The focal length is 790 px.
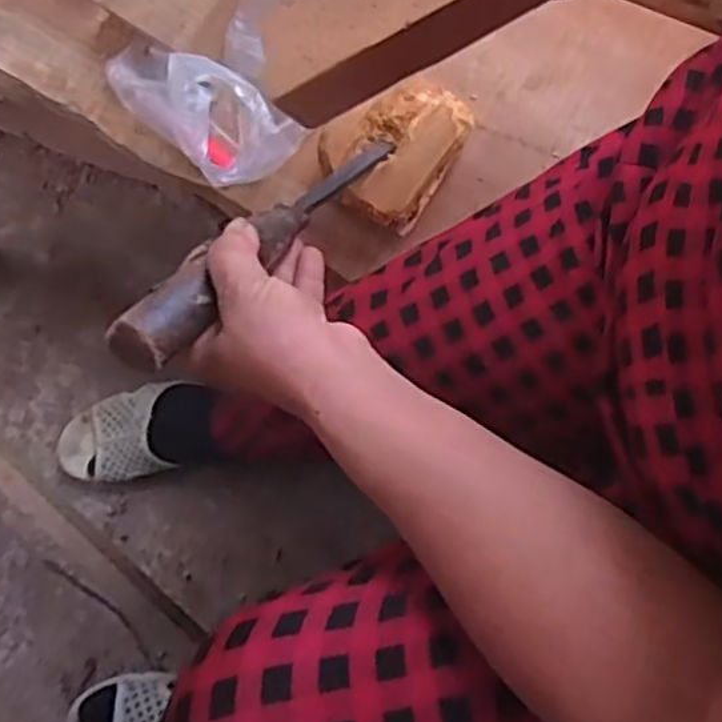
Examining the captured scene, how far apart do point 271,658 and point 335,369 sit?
0.379ft

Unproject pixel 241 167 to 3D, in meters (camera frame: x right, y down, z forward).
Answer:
(-0.079, -0.134, 0.545)

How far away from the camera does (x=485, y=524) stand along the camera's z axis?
1.049 feet

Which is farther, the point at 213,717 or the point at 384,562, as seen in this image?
the point at 384,562

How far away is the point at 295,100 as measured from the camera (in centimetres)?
41.9

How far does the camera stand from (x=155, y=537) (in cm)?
97.0

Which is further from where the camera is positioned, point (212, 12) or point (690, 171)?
point (212, 12)

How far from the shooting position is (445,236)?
47.8 centimetres

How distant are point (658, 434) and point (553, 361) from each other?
10.5 centimetres

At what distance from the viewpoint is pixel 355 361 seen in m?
0.376

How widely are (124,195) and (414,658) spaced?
0.769 m

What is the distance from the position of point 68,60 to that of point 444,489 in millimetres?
538

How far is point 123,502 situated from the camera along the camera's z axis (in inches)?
38.14

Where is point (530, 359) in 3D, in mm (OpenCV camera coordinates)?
(93, -2, 428)

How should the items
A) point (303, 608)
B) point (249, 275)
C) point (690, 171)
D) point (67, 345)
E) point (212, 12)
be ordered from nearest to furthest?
point (690, 171) < point (303, 608) < point (249, 275) < point (212, 12) < point (67, 345)

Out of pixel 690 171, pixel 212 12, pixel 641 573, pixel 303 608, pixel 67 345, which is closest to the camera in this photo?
pixel 641 573

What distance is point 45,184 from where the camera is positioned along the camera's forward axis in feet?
3.338

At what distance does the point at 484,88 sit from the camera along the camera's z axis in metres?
0.559

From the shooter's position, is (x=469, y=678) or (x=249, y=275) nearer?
(x=469, y=678)

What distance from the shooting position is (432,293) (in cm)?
45.3

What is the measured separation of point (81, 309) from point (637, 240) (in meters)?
0.791

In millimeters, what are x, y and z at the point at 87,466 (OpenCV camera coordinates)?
(-285, 104, 946)

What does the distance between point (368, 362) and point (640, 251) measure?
0.445 ft
